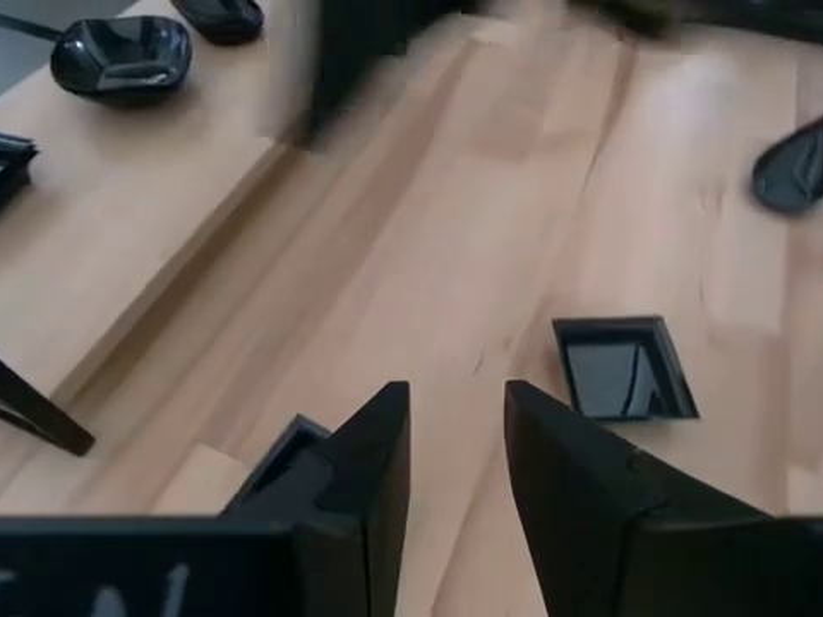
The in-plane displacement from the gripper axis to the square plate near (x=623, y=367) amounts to 10.4 cm to the right and 7.4 cm down.
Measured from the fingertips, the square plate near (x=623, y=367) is 21.6 cm away.
